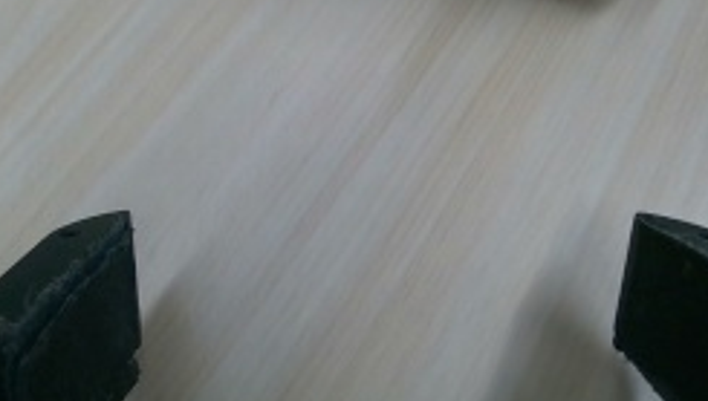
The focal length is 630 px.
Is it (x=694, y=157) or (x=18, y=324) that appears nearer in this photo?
(x=18, y=324)

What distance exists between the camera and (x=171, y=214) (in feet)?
0.37

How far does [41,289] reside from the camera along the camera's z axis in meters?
0.07

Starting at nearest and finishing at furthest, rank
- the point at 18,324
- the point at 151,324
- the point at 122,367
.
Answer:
the point at 18,324, the point at 122,367, the point at 151,324

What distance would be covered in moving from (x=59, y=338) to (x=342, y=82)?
7.8 centimetres

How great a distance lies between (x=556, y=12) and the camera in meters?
0.14

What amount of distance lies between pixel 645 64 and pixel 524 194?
0.04 m

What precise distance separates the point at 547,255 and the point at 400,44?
53 millimetres

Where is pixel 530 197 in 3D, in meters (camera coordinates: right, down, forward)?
(0.033, -0.001, 0.119)

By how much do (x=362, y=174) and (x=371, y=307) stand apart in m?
0.03

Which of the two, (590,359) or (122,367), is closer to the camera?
(122,367)

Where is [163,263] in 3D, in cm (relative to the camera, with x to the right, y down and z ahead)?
(-3.4, 1.1, 11.0)

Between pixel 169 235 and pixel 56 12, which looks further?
pixel 56 12

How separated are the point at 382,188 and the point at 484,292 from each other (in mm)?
26

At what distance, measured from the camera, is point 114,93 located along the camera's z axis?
12.4 centimetres

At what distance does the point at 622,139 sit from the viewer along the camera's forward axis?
12.5 cm

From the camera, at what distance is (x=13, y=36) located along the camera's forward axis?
129mm

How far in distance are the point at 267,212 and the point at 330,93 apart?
29mm

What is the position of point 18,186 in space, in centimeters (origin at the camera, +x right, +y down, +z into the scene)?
(-6.3, -0.3, 11.5)

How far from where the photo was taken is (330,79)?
0.13 metres

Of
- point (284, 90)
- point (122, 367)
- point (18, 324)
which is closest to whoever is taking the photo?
point (18, 324)

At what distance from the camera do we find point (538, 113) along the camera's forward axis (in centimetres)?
12.7

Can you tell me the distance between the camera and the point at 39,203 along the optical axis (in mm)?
114
